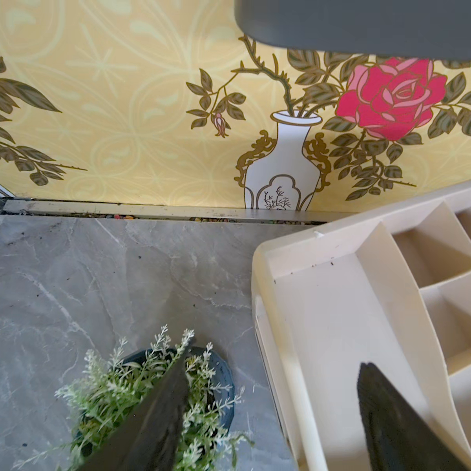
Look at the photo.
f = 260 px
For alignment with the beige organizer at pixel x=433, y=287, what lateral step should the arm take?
103mm right, more or less.
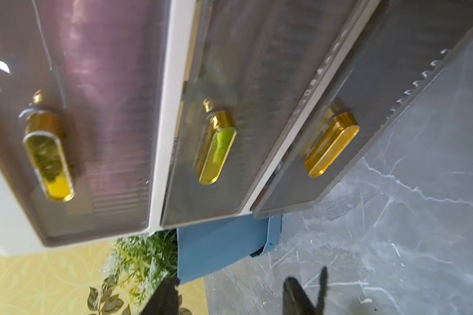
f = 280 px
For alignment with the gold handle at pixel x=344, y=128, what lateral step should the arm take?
64mm right, more or less.
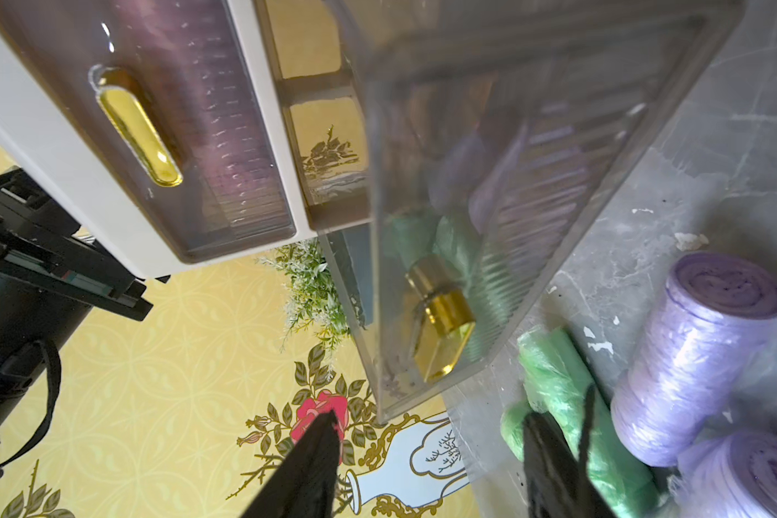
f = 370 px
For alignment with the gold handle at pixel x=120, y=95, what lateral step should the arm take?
113mm left, more or less.
